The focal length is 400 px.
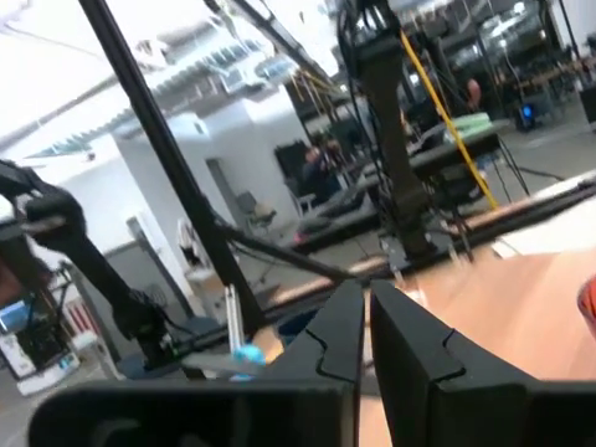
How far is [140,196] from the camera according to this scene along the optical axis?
4.040m

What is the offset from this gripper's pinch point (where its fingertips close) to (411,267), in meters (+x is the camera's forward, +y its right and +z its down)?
(0.628, 0.194, 0.063)

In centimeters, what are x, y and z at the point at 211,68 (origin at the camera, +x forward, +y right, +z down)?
(450.9, -93.5, -169.9)

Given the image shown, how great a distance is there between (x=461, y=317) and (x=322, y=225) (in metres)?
0.845

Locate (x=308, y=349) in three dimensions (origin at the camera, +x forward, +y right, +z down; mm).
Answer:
(67, 2, 21)

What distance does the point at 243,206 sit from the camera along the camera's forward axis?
183.01 inches

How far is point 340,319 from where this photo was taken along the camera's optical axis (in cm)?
7.9

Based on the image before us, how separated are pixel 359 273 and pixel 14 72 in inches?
159.89

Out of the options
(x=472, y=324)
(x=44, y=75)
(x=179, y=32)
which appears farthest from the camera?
(x=179, y=32)

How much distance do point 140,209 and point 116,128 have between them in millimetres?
825

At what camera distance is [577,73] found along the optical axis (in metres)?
3.804

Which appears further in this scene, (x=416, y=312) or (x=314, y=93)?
(x=314, y=93)

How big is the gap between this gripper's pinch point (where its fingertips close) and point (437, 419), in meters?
0.047

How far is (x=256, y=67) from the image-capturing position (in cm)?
448.3

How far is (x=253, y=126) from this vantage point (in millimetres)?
4599

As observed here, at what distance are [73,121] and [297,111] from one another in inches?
86.88

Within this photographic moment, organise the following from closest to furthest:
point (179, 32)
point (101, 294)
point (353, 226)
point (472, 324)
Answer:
point (472, 324) < point (101, 294) < point (353, 226) < point (179, 32)

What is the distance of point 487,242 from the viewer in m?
0.712

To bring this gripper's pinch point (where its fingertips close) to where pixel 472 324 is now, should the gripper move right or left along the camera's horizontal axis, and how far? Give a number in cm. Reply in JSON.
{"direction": "right", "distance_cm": 16.1}

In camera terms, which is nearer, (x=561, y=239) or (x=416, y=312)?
(x=416, y=312)

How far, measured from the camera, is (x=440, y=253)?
0.722 m

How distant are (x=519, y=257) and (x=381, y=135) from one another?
10.86 inches

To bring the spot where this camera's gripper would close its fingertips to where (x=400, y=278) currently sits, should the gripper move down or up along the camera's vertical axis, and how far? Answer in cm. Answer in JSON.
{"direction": "down", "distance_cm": 8.2}

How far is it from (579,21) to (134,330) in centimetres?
483.5

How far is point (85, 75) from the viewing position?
397.6 cm

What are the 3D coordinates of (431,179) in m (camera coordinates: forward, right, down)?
(1.096, 0.374, -0.123)

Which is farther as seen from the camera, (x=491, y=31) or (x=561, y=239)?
(x=491, y=31)
